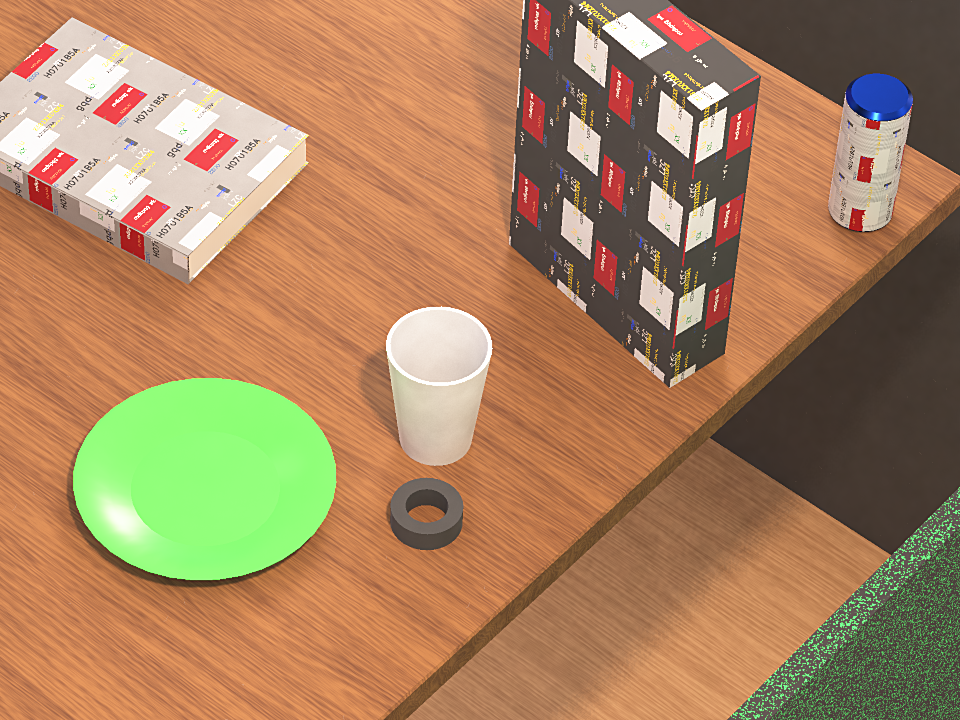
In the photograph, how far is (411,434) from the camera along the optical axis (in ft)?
8.600

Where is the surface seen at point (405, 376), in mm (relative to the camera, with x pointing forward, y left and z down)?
(2563, 55, 12)

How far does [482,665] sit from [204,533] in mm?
1023

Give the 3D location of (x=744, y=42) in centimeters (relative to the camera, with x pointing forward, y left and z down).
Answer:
(336.4, -25.5, -30.6)

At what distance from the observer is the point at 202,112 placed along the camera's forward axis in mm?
2843

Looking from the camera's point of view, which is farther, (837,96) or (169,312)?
(837,96)

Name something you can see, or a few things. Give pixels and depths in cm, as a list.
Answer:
- plate (204, 479): 262.2 cm

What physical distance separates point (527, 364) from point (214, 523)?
0.289 m

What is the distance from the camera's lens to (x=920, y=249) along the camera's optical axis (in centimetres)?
336.6

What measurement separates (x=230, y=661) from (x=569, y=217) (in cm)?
45.2

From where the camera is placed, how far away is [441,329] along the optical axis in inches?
103.18

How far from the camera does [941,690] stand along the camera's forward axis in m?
2.517

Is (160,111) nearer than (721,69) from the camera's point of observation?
No

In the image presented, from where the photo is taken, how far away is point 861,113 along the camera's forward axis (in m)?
2.727

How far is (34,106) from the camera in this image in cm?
284.1

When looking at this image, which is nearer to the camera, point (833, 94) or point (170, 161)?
point (170, 161)

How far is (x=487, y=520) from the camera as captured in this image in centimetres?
261.1

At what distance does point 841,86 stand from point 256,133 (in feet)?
2.339
